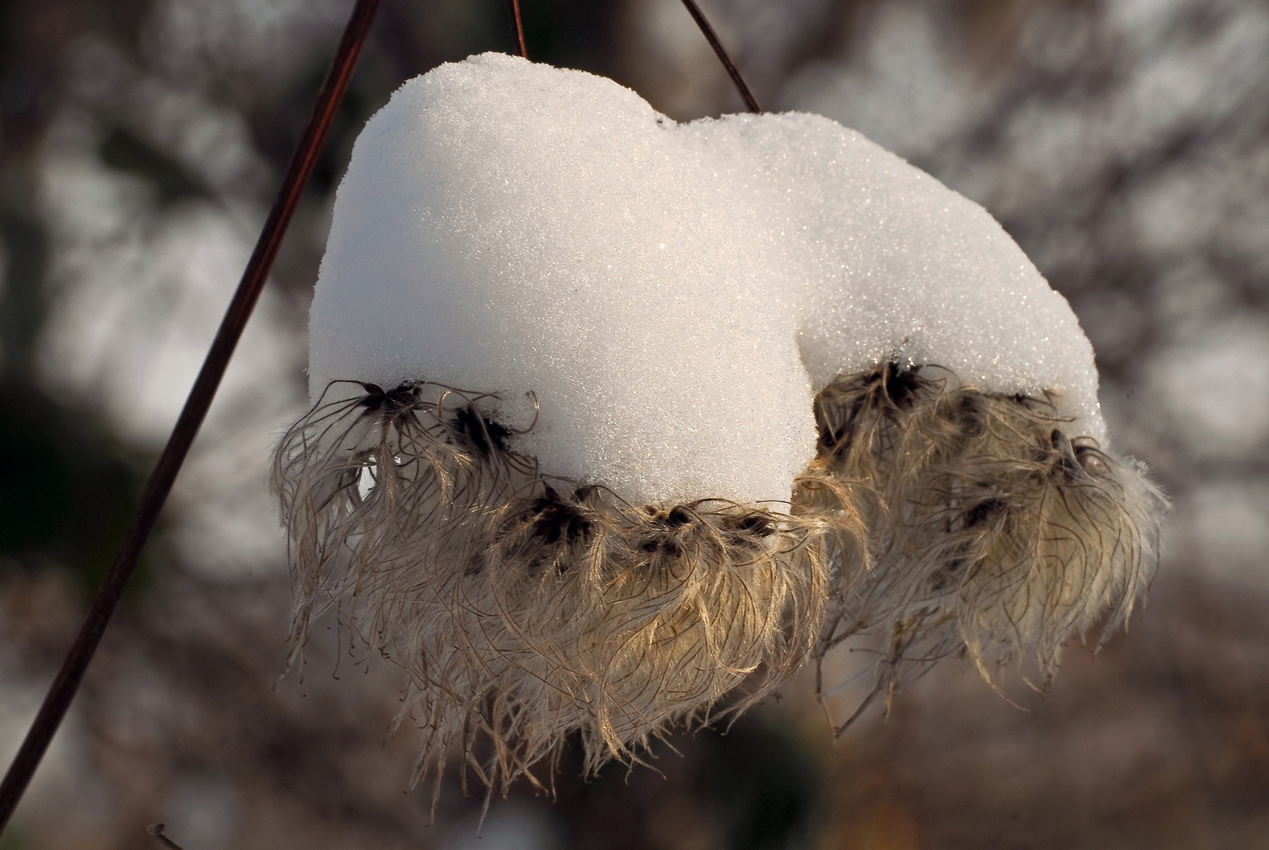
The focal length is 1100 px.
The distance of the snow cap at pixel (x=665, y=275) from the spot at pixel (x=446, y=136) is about 3 cm.
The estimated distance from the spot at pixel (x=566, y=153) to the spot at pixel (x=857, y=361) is 6 cm.
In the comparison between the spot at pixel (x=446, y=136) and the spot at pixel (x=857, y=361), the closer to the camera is the spot at pixel (x=446, y=136).
